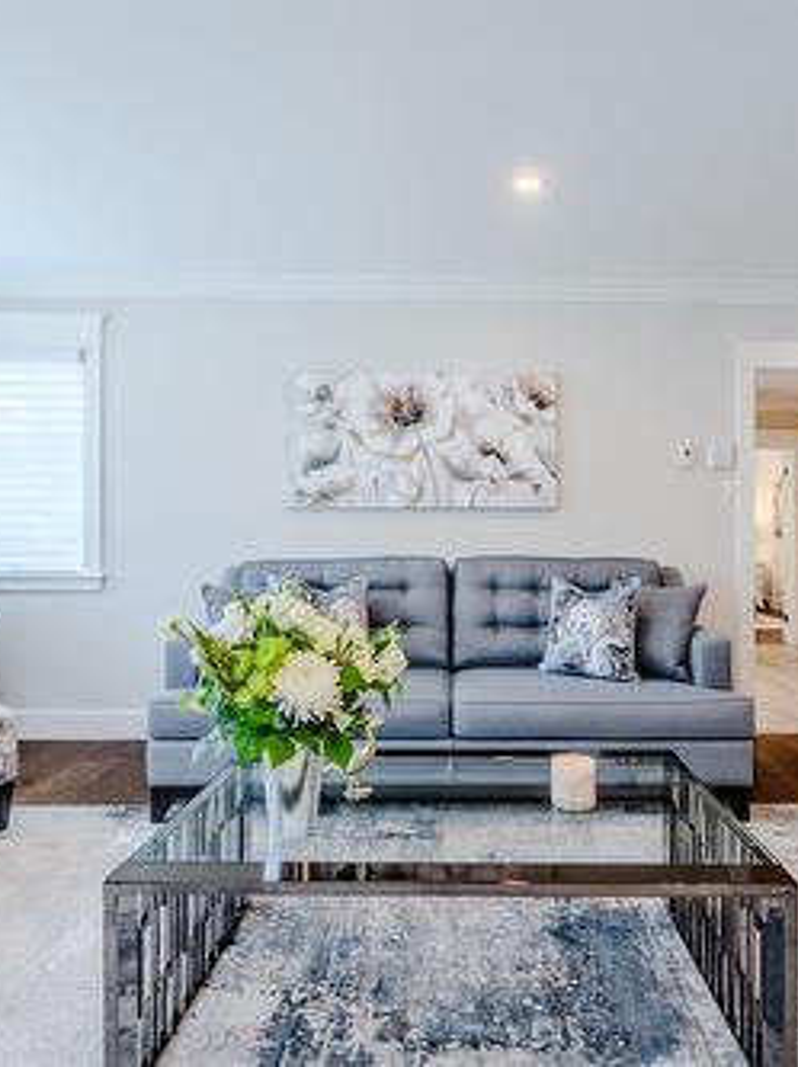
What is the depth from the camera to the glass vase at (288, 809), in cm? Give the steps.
Opposite edges: (279, 766), (281, 881)
Physical span across the view ~ 25.2 cm
Span in pixels = sqrt((281 - 279)**2 + (881 - 766)**2) = 115 px
Focal length ~ 830 px
Distance from the camera = focal length * physical span / span in pixels = 830 * 25.2 / 115 = 181.9 cm
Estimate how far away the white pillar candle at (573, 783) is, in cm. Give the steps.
Opposite edges: (573, 752), (573, 813)
Physical span across the view ~ 15.8 cm
Span in pixels = 813 - 752 = 61 px
Distance from the camera = focal length * physical span / span in pixels = 830 * 15.8 / 61 = 215.0 cm
